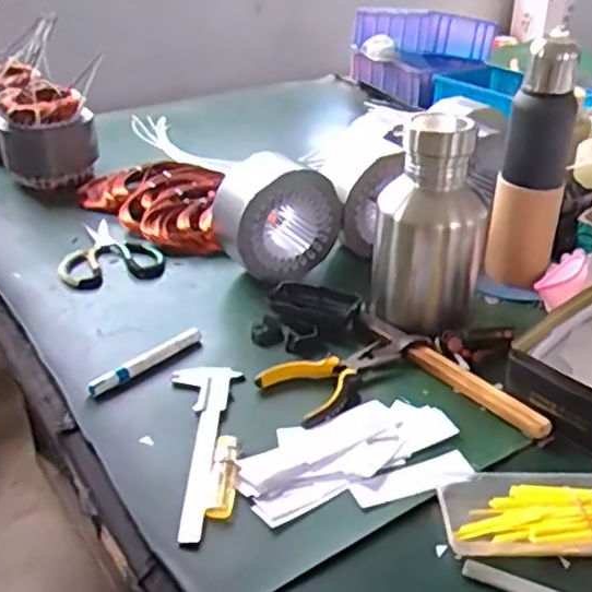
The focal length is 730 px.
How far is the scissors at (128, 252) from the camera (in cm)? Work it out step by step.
Opposite edges: (57, 273), (164, 255)
True span parallel to the image plane: about 14.8 cm
Span in the image = sqrt((164 - 57)^2 + (273 - 255)^2) = 109 px
Depth = focal length * true span / span in the image = 730 * 14.8 / 109 = 99.1 cm
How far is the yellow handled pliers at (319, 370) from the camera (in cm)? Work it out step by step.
Opposite edges: (257, 387), (401, 353)
True span parallel to the image plane: about 15.2 cm
Span in the image = sqrt((401 - 257)^2 + (387 - 353)^2) = 148 px
Depth = focal length * true span / span in the image = 730 * 15.2 / 148 = 75.0 cm
